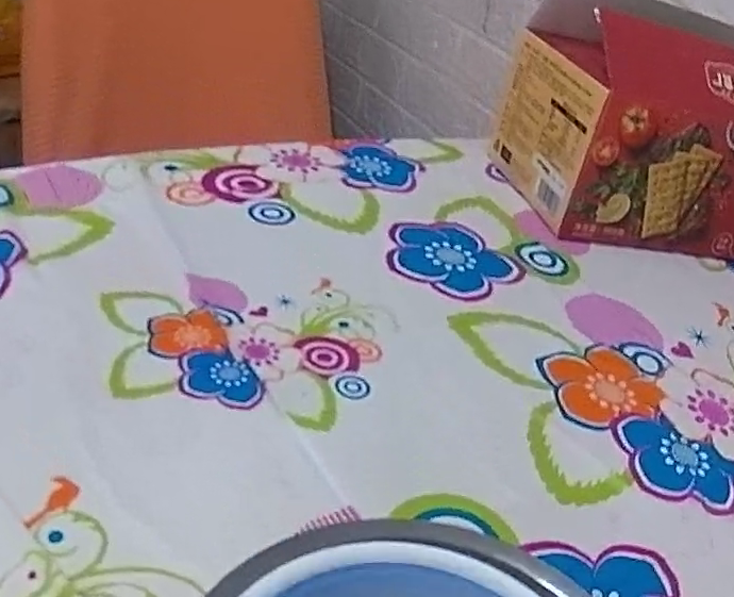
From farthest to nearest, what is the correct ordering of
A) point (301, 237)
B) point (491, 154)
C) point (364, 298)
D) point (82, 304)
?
point (491, 154) → point (301, 237) → point (364, 298) → point (82, 304)

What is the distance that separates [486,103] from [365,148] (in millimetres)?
408

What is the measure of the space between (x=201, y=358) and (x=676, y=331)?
287 millimetres

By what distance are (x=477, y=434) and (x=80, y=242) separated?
0.745ft

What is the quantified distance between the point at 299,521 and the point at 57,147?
2.264ft

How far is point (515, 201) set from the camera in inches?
21.74

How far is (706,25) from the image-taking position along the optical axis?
0.54 meters

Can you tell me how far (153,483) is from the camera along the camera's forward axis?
0.28 metres

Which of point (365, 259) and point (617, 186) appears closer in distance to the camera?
point (365, 259)

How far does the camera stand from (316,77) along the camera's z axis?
98.0 centimetres

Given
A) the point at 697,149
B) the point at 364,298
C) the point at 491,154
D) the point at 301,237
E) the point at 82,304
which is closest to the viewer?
the point at 82,304

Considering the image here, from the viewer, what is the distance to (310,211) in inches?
18.74

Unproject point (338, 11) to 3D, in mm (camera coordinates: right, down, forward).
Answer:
(-38, -457, 1197)

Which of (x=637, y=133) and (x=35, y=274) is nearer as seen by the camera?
(x=35, y=274)

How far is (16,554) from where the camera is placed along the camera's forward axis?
240mm

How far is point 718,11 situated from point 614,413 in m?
0.46

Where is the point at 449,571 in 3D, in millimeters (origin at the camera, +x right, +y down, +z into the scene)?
(24, 78, 217)

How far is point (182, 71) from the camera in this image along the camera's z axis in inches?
35.17

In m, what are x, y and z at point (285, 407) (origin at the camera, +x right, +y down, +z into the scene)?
(-0.034, 0.045, 0.330)

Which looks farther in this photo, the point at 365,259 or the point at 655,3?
the point at 655,3

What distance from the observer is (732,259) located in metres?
0.57

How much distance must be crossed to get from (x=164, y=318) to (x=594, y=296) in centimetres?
25.5

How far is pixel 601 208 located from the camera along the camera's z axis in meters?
0.51
